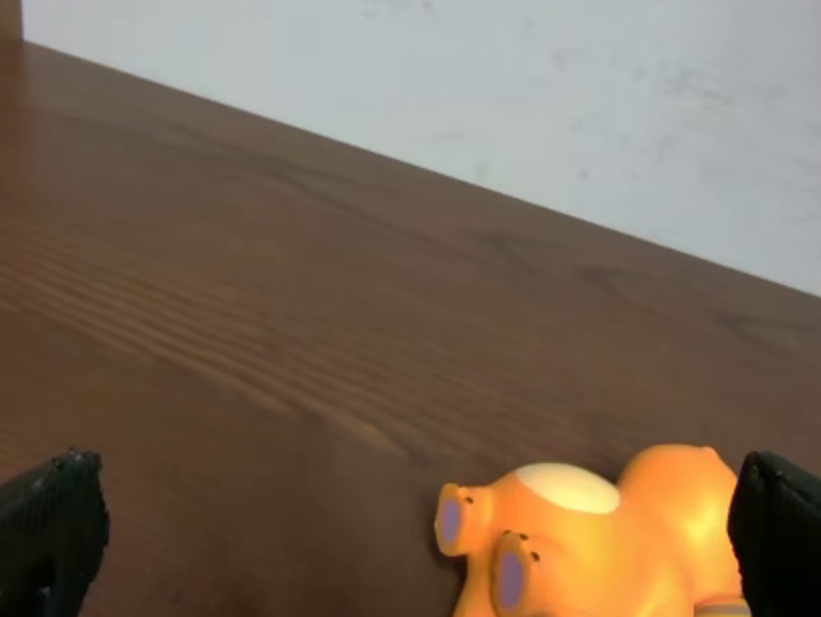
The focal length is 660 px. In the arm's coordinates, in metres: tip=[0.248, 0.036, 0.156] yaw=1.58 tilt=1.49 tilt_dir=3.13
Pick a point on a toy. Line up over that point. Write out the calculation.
Toy: at (581, 547)
Where the gripper would land: below the image
Gap right in the image ~ 0.084 m
Gap up in the image ~ 0.072 m
Image right, in the arm's axes = (cos(yaw), sin(yaw)) = (cos(1.58), sin(1.58)) = (-0.009, 1.000)
Image up, in the arm's axes = (-sin(yaw), cos(yaw)) = (-1.000, -0.009)
Move = gap right * image right + gap up * image up = 0.084 * (-0.009, 1.000) + 0.072 * (-1.000, -0.009) = (-0.073, 0.083) m
Target = tip + move = (0.248, 0.036) + (-0.073, 0.083) = (0.175, 0.119) m
Length of the move = sqrt((-0.073)**2 + 0.083**2) = 0.111 m
Lined up to begin with (within 0.02 m)? 0.111 >= 0.02, so no
